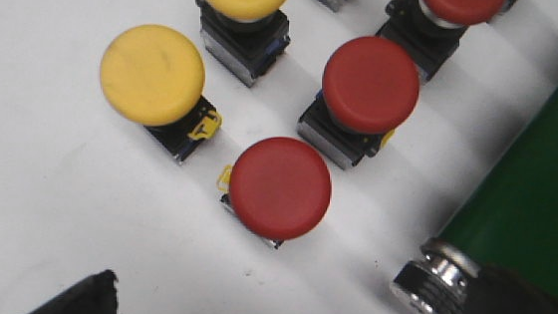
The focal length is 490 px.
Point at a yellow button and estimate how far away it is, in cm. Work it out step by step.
Position in the image: (151, 67)
Endpoints: (101, 75), (203, 75)
Span in the image = 203 - 101 = 102 px
True span ~ 3.7 cm
Distance from the camera = focal length * true span / span in the image = 490 * 3.7 / 102 = 17.8 cm
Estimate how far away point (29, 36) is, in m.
0.254
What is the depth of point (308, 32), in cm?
26.8
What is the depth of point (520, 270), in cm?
18.6
